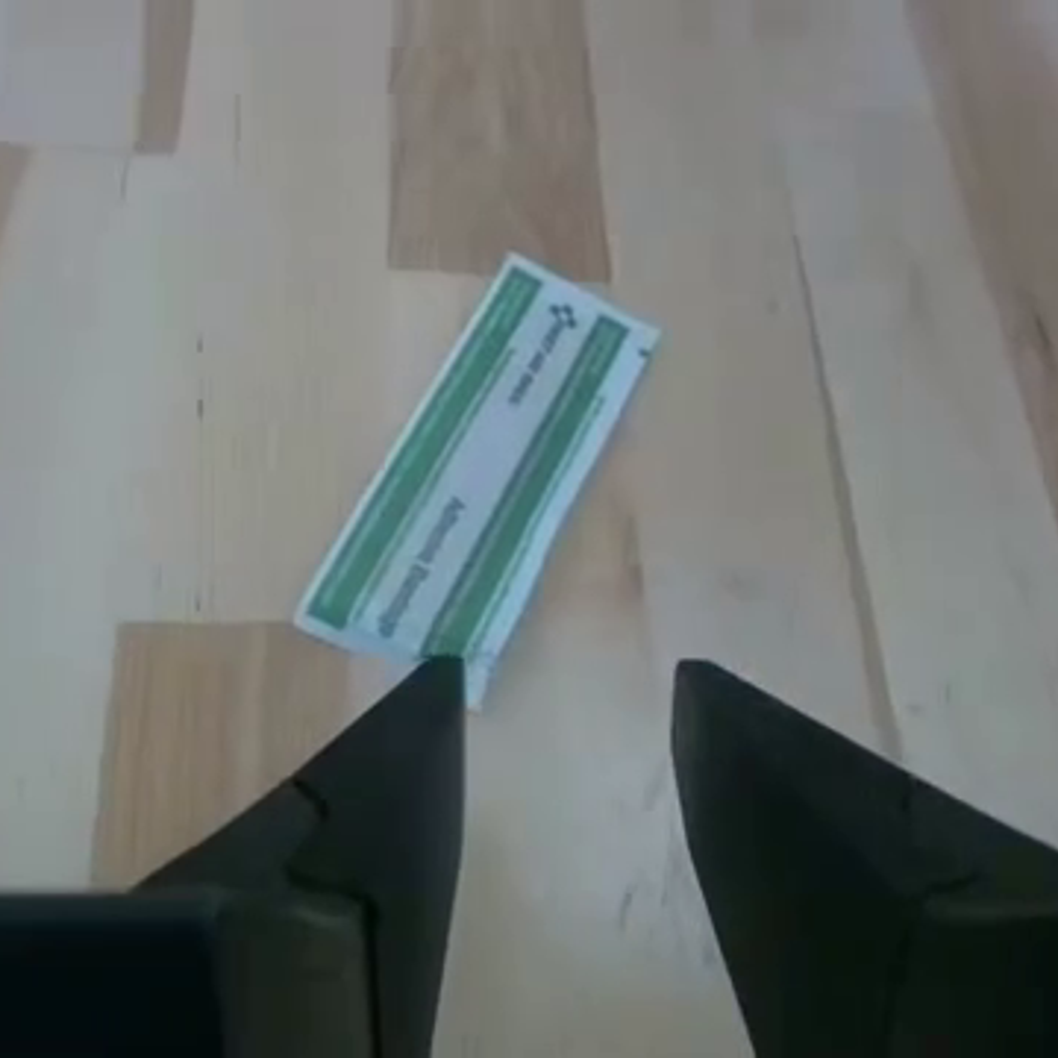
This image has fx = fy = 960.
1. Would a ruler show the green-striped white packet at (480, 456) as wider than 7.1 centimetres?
No
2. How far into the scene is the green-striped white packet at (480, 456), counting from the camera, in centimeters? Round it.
18
